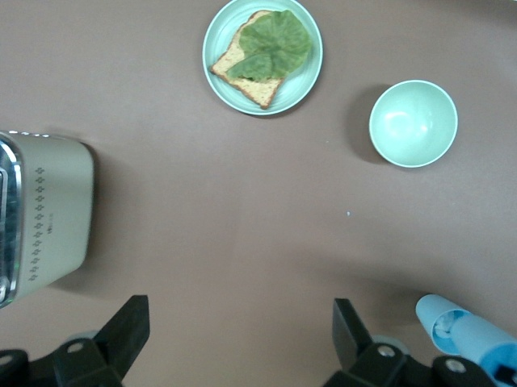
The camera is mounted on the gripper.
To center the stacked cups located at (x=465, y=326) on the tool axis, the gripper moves 11.7 inches right and 5.6 inches down.
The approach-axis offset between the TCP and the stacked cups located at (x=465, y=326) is 10.3 inches.
